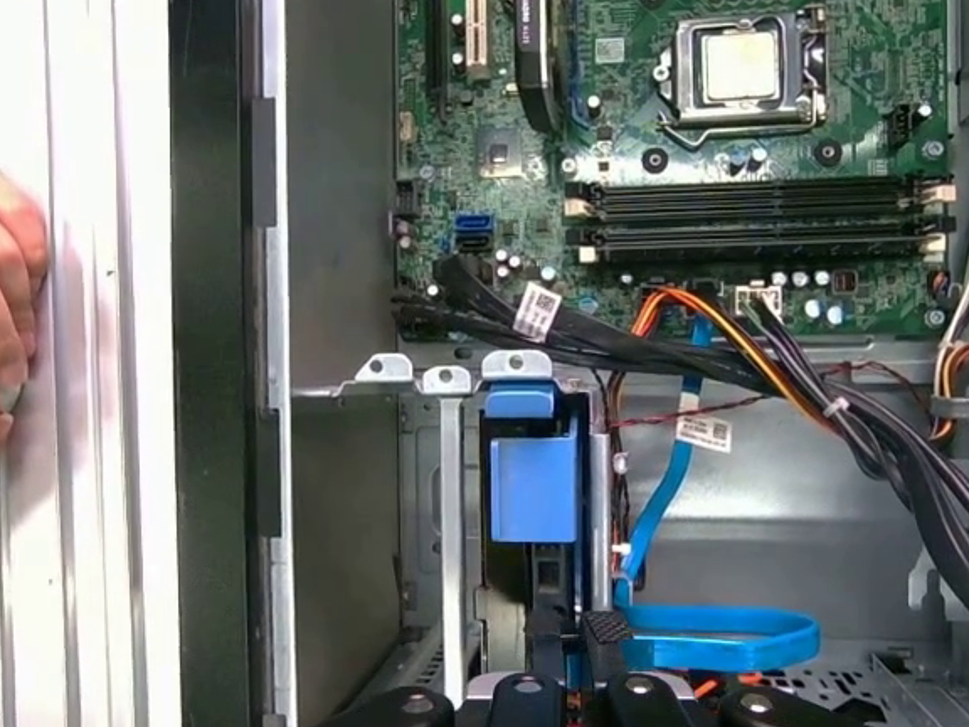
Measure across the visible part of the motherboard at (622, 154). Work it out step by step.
Actual span ~ 24.3 cm
Opposite edges: (399, 154), (947, 154)
Span in the image = 947 - 399 = 548 px
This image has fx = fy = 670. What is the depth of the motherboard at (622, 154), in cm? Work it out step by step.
Distance = focal length * actual span / span in the image = 670 * 24.3 / 548 = 29.7 cm
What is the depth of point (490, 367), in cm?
16.7
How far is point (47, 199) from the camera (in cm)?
36.0
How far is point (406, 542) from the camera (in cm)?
32.6
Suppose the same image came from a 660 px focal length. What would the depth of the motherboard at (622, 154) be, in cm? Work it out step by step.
Distance = focal length * actual span / span in the image = 660 * 24.3 / 548 = 29.3 cm
